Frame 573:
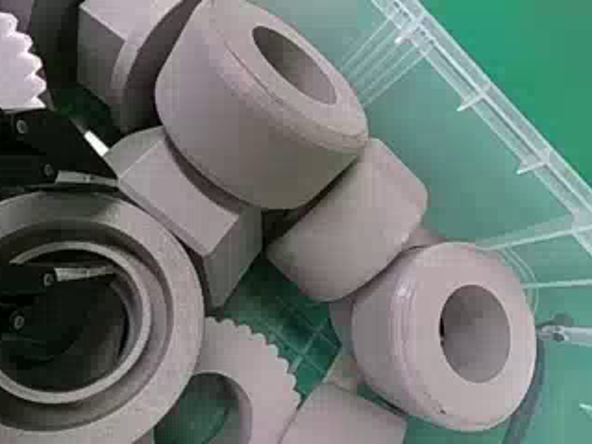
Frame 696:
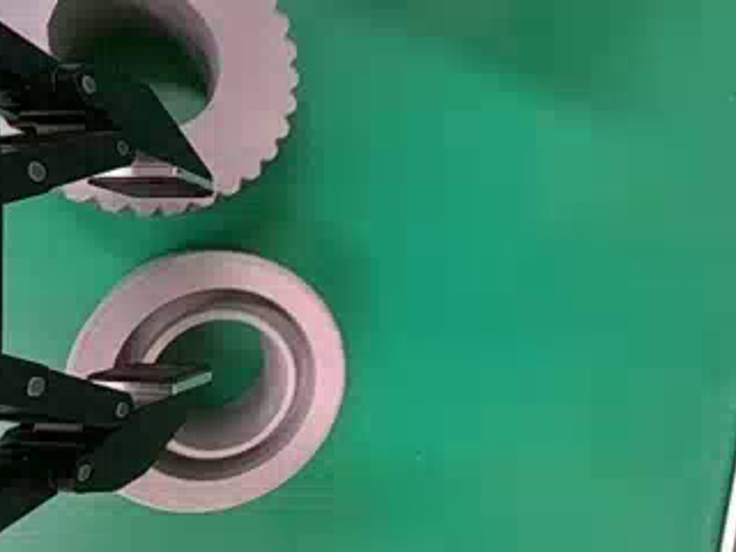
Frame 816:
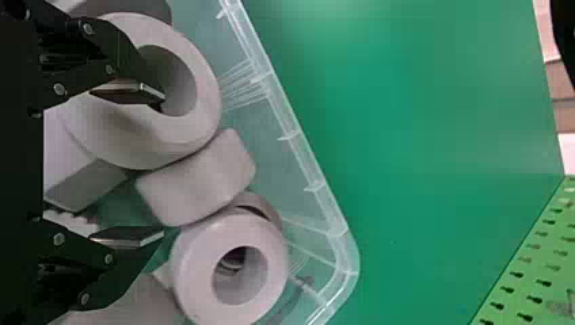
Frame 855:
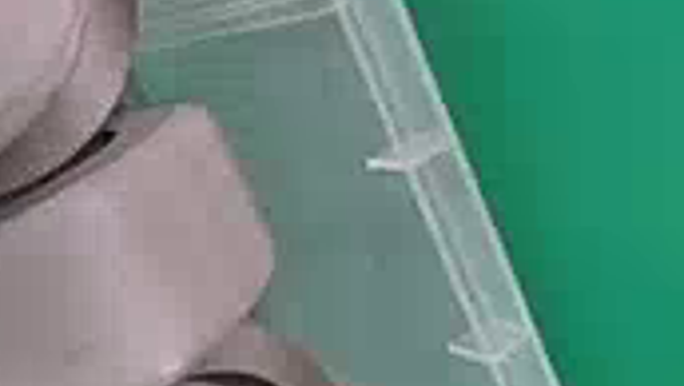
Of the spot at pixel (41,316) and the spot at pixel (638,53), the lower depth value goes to the spot at pixel (41,316).
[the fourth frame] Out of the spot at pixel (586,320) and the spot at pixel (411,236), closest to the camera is the spot at pixel (411,236).
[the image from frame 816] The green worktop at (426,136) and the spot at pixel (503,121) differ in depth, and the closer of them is the green worktop at (426,136).
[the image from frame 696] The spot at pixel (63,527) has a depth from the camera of 0.217 m.
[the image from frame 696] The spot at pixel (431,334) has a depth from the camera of 0.276 m.
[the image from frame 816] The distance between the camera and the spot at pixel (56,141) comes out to 0.185 m.
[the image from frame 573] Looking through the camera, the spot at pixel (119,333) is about 0.184 m away.
